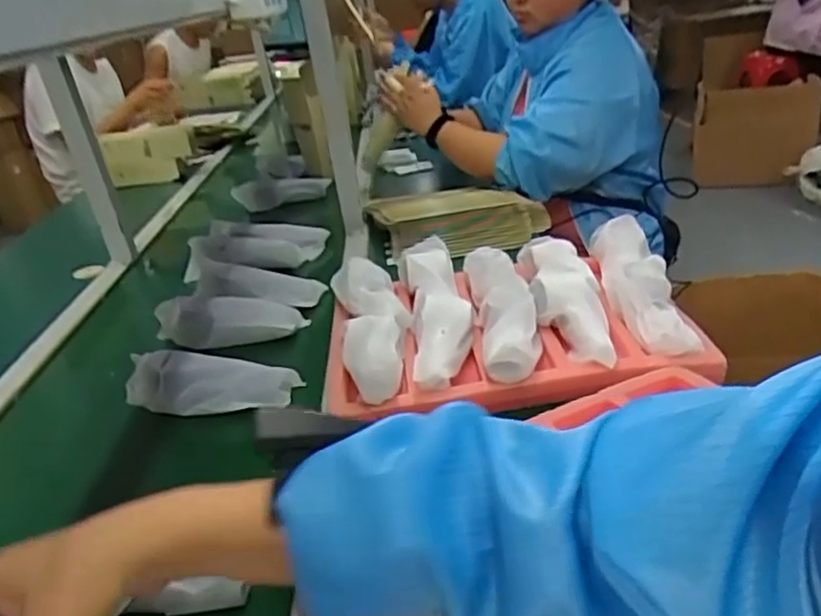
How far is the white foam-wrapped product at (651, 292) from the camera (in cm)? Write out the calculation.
Edge pixels: (610, 219), (675, 356)
Real span: about 19.3 cm
Apparent span = sqrt((675 - 610)^2 + (356 - 219)^2) = 152 px
Focal length: about 690 px
Depth = focal length * real span / apparent span = 690 * 19.3 / 152 = 87.6 cm
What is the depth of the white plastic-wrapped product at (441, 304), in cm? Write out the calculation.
Edge pixels: (431, 236), (448, 386)
Real span: about 18.6 cm
Apparent span = sqrt((448 - 431)^2 + (386 - 236)^2) = 151 px
Depth = focal length * real span / apparent span = 690 * 18.6 / 151 = 85.0 cm
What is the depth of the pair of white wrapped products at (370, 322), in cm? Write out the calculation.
Edge pixels: (360, 257), (383, 404)
Real span: about 18.0 cm
Apparent span = sqrt((383 - 360)^2 + (404 - 257)^2) = 149 px
Depth = focal length * real span / apparent span = 690 * 18.0 / 149 = 83.4 cm
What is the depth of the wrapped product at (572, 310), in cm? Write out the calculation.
Edge pixels: (545, 236), (590, 362)
Real span: about 16.5 cm
Apparent span = sqrt((590 - 545)^2 + (362 - 236)^2) = 134 px
Depth = focal length * real span / apparent span = 690 * 16.5 / 134 = 85.0 cm
